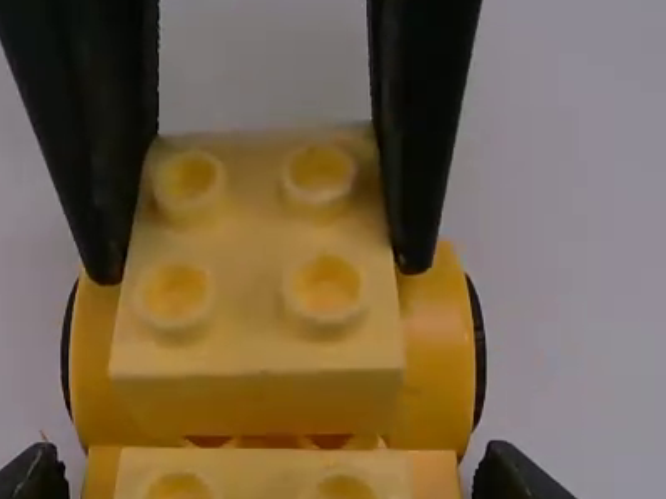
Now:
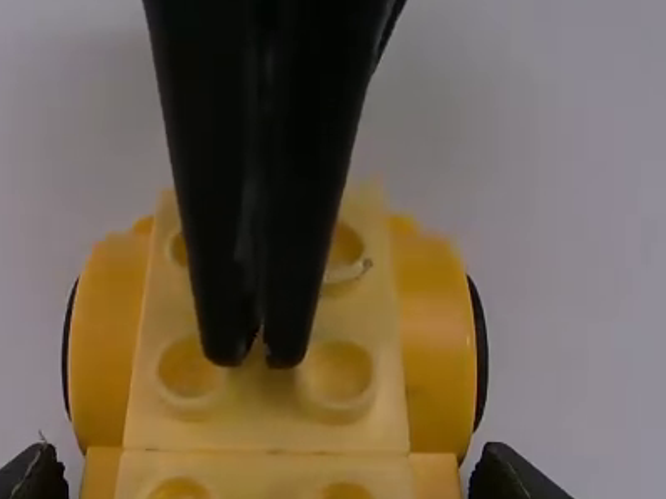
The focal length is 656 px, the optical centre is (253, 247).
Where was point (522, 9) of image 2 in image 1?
[523, 12]
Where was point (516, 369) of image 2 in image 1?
[516, 369]
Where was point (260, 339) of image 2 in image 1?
moved
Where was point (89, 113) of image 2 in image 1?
hidden
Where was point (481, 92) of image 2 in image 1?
[481, 95]
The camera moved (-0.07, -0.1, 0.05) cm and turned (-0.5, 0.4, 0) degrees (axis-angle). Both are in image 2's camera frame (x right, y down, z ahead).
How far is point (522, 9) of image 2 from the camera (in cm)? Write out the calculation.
Same point in image 1: (523, 12)
Lens distortion: small
With the camera's turn undone = (523, 12) rotated by (0.5, -0.4, 0) degrees = (519, 6)
Shift in x = 519 - 522 = -3 px, too small to triangulate
Estimated depth ~ 17.5 cm
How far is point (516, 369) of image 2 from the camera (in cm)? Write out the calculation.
Same point in image 1: (516, 369)
Lens distortion: small
With the camera's turn undone = (516, 369) rotated by (0.5, -0.4, 0) degrees = (510, 363)
Shift in x = 510 - 516 = -6 px, too small to triangulate
Estimated depth ~ 11.7 cm
